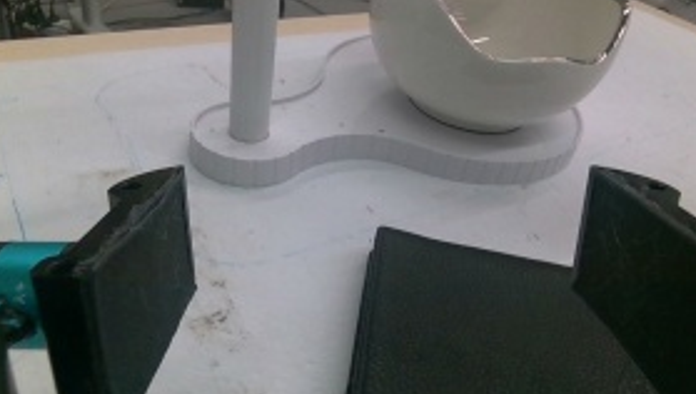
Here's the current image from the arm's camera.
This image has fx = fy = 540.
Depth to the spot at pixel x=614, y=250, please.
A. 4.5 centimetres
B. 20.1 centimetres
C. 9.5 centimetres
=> C
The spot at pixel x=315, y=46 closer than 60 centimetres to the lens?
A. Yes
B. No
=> A
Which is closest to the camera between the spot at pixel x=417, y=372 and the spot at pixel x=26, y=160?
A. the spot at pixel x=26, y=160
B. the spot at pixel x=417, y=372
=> B
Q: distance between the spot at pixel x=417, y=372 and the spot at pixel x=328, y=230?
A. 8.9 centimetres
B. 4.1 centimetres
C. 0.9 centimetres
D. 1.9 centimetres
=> A
